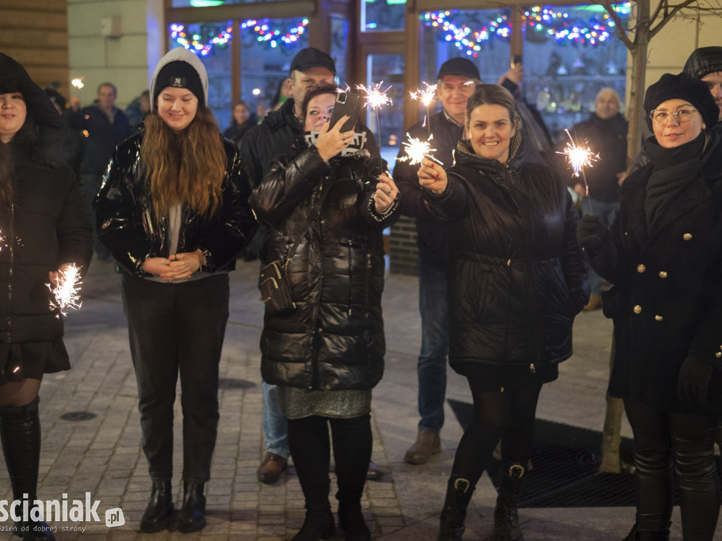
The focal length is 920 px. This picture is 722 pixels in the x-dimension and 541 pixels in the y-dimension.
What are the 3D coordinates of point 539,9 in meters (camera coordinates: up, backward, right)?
(3.06, -10.74, 2.09)

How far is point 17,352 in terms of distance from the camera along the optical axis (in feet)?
13.3

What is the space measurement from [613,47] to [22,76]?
8.19 metres

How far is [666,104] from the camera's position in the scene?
3855mm

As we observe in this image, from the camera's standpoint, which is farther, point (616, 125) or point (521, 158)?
point (616, 125)

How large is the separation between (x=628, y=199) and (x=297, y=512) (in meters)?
2.26

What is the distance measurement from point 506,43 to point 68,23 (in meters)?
7.86

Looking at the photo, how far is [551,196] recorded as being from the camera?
425 centimetres

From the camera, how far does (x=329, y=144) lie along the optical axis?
3957 millimetres

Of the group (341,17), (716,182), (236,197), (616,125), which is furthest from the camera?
(341,17)

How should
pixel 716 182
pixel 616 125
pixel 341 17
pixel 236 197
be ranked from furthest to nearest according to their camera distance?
1. pixel 341 17
2. pixel 616 125
3. pixel 236 197
4. pixel 716 182

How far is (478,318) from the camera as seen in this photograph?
13.6ft

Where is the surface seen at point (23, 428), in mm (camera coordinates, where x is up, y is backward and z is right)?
(-725, -4188, -1543)

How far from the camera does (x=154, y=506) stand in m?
4.45

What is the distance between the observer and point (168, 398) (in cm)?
447

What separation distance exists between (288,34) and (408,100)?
295 centimetres

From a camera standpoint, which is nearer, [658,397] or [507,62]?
[658,397]

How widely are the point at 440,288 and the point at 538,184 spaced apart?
1.17 meters

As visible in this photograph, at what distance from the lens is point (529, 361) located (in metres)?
4.14

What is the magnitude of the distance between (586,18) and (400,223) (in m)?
3.29

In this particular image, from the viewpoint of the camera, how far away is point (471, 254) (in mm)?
4199

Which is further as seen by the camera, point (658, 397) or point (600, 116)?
point (600, 116)

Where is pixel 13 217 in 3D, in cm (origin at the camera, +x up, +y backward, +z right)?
(23, -405, -154)
